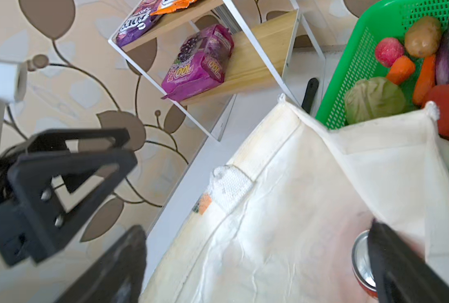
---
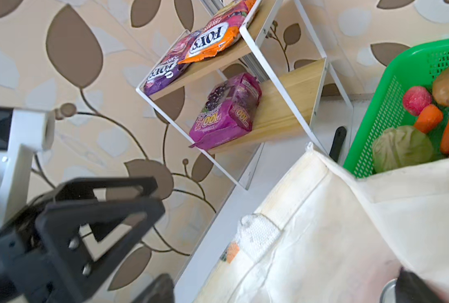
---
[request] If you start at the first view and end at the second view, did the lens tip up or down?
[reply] Up
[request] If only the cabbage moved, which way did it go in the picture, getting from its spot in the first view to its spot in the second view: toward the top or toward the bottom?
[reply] Toward the bottom
